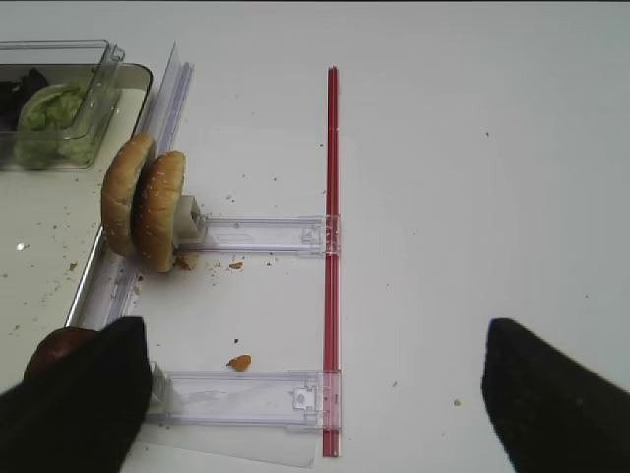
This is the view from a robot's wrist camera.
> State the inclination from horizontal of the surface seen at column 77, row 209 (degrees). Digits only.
0
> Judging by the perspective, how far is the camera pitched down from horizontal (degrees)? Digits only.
56
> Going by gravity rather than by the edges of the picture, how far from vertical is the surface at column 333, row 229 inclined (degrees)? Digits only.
90
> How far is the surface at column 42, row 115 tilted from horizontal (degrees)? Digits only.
28
